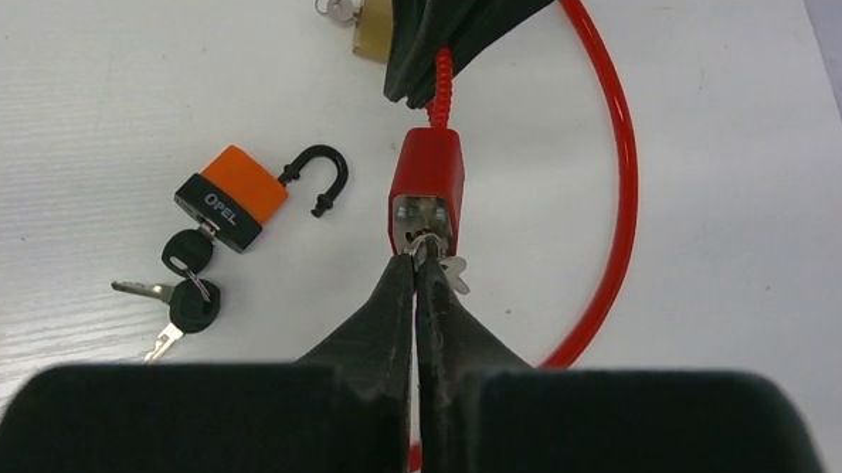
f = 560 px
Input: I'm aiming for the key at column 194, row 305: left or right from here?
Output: I'm going with left.
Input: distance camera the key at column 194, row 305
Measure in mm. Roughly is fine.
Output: Estimated at 280 millimetres.
